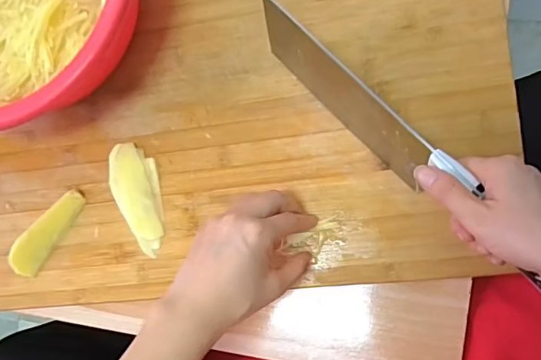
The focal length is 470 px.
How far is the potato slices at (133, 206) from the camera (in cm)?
43.8
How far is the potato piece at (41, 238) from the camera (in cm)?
44.2
